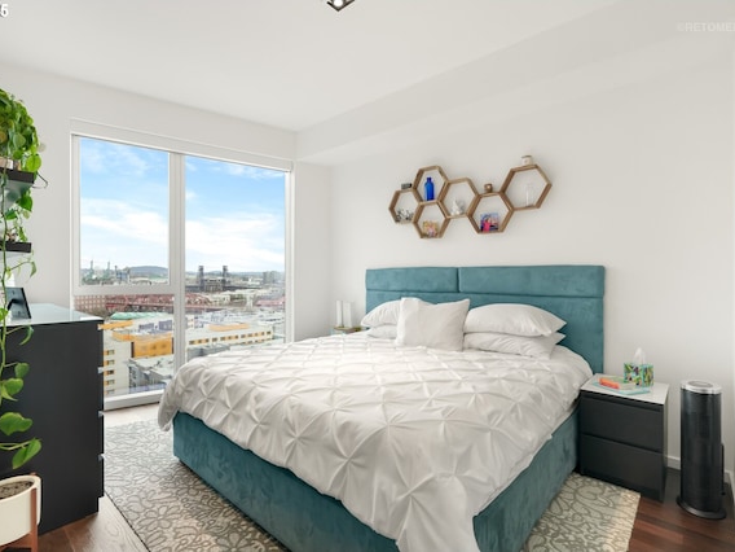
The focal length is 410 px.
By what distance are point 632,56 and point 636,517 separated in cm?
256

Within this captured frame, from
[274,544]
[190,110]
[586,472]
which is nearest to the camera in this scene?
[274,544]

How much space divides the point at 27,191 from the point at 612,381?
3198 millimetres

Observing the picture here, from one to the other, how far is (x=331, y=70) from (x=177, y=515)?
10.3 ft

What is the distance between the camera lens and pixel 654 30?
2.33 meters

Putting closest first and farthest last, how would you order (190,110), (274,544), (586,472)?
1. (274,544)
2. (586,472)
3. (190,110)

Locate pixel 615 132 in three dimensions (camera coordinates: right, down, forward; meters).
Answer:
(1.74, -1.01, 2.92)

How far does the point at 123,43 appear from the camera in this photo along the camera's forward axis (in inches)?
112

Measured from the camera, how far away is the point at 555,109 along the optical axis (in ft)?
10.5

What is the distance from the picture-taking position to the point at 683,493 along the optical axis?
7.28ft

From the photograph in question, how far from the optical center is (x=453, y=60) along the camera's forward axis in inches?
122

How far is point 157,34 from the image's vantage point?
107 inches

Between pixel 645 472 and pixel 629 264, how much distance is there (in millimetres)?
1318

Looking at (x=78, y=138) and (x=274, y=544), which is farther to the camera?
(x=78, y=138)

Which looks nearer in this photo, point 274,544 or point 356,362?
point 274,544

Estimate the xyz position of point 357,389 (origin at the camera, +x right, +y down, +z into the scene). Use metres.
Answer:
(-0.05, 0.55, 2.00)

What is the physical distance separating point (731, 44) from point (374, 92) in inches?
95.2

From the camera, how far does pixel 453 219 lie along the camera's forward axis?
12.7ft

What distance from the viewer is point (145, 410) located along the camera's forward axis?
3780 mm

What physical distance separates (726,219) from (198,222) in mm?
4327

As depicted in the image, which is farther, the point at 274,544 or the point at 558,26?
the point at 558,26

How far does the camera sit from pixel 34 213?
10.6ft

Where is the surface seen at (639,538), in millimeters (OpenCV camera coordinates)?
(1279, 1231, 1951)
